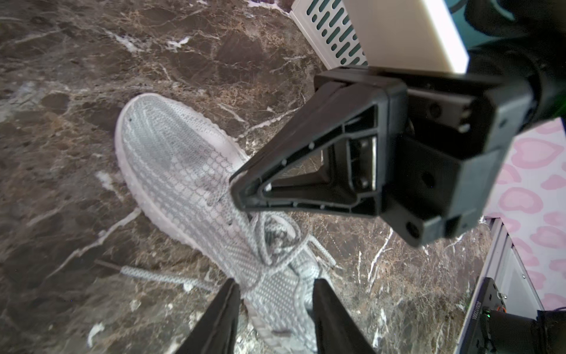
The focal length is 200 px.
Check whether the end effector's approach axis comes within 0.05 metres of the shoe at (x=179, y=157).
No.
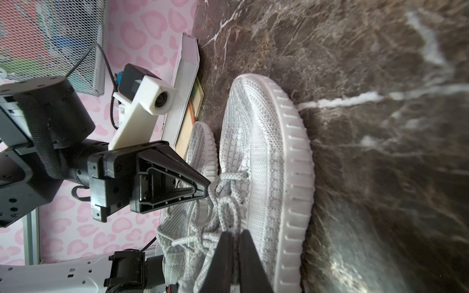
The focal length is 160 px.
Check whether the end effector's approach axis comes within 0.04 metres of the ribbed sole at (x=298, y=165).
No.
